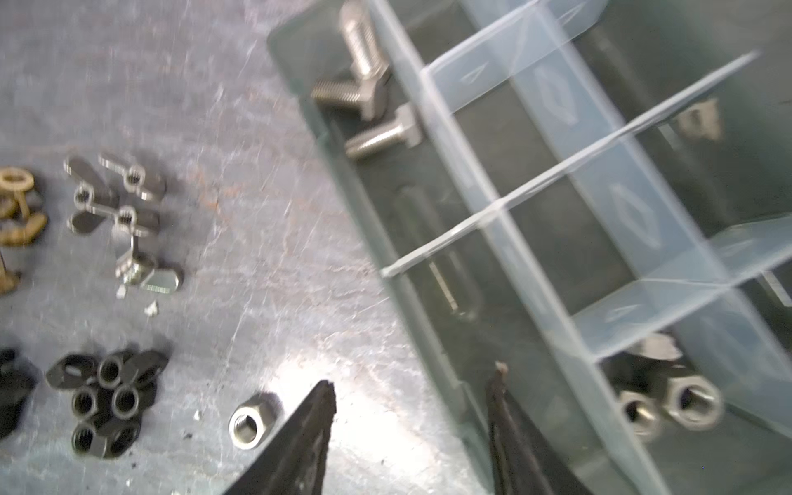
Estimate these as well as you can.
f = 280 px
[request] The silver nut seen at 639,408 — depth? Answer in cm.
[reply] It's 15.5 centimetres away.
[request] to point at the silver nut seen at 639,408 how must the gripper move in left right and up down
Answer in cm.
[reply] Correction is 13.1 centimetres to the right and 5.9 centimetres down.
